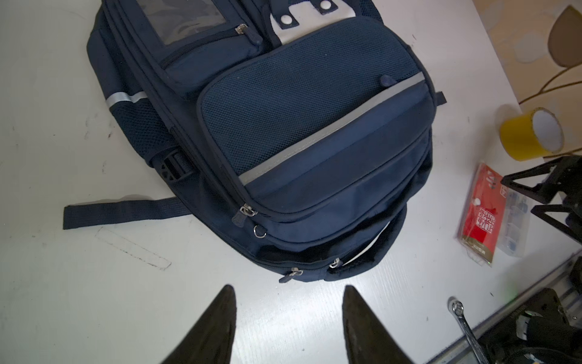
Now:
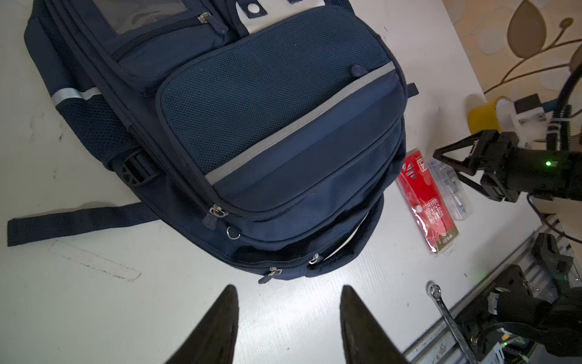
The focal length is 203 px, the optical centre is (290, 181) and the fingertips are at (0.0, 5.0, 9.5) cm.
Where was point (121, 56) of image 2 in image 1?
[167, 64]
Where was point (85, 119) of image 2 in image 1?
[132, 120]
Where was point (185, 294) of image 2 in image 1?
[210, 286]
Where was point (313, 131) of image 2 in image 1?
[341, 138]
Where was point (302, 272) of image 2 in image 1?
[322, 275]
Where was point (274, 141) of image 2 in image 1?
[303, 146]
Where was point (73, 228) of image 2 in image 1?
[116, 217]
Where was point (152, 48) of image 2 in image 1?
[194, 57]
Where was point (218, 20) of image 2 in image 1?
[253, 31]
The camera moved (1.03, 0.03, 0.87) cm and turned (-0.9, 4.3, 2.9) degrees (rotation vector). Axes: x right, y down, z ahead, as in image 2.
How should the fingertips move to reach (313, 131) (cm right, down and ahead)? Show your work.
Match in image 1: (341, 138)
Lens distortion: small
With the camera's turn undone = (341, 138) rotated by (0.9, -4.3, -2.9) degrees = (323, 133)
Disparity in x = 323 - 313 = 10 px
Pixels from centre = 323 - 290 = 33 px
Depth = (focal length · move right - pixels from centre · move ahead) / disparity = (203 · 1.03 - 33 · 0.87) / 10 = (209.09 - 28.71) / 10 = 180.38 / 10 = 18.0 cm
Right of the camera ≈ 2.0 cm
Down from the camera ≈ -4.1 cm
From the fingertips = (right, down, depth) - fingertips = (2.0, -4.1, 18.0) - (0.0, 5.0, 9.5) = (2.0, -9.1, 8.5) cm
Is that point where the fingertips would close? no
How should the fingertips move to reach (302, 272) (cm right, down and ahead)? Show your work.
Match in image 1: (322, 275)
Lens distortion: small
With the camera's turn undone = (322, 275) rotated by (0.9, -4.3, -2.9) degrees = (311, 269)
Disparity in x = 311 - 302 = 9 px, too small to triangulate
Depth by eye ≈ 23.9 cm
Right of the camera ≈ 1.5 cm
Down from the camera ≈ 10.1 cm
From the fingertips = (right, down, depth) - fingertips = (1.5, 10.1, 23.9) - (0.0, 5.0, 9.5) = (1.5, 5.1, 14.4) cm
Is that point where the fingertips would close? no
